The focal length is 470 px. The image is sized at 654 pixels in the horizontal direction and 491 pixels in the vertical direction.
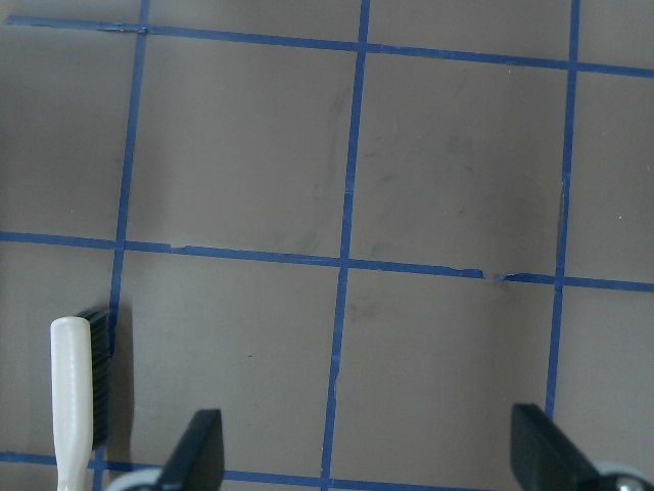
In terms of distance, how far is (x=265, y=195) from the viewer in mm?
515

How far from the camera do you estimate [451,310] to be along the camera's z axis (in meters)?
0.514

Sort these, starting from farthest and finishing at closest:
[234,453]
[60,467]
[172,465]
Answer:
[234,453] → [60,467] → [172,465]

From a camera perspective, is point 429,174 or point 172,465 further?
point 429,174

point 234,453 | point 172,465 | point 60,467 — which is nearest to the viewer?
point 172,465

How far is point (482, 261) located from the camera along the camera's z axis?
516 millimetres

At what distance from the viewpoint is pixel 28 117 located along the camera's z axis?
1.680 ft

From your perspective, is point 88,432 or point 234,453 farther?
point 234,453

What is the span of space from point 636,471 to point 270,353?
420 mm

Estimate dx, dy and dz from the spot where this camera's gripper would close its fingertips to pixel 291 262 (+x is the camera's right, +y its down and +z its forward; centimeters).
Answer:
(-5.6, -3.8, 35.5)

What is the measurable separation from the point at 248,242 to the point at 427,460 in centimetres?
30.5

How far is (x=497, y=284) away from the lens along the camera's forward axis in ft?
1.692

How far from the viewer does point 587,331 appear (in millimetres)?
515

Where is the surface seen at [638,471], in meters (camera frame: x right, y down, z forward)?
(0.334, 0.251, 0.513)

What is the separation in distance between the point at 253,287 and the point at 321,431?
171mm

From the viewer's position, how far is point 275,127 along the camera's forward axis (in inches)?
20.34

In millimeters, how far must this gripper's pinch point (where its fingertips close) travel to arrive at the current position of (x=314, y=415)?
374

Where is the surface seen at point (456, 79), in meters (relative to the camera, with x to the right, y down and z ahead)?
(0.136, -0.180, 0.521)

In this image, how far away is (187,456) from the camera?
11.6 centimetres

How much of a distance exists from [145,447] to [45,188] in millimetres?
300

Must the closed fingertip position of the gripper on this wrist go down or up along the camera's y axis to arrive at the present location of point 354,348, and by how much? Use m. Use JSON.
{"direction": "down", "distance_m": 0.055}

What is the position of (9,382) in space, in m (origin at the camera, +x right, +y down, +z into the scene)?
(-0.350, 0.151, 0.507)

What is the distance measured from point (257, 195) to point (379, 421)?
0.915 ft

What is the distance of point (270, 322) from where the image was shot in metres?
0.512

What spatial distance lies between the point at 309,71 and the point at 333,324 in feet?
0.915

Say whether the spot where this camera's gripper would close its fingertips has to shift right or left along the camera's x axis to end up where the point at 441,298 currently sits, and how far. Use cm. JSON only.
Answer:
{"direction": "right", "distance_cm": 10.8}
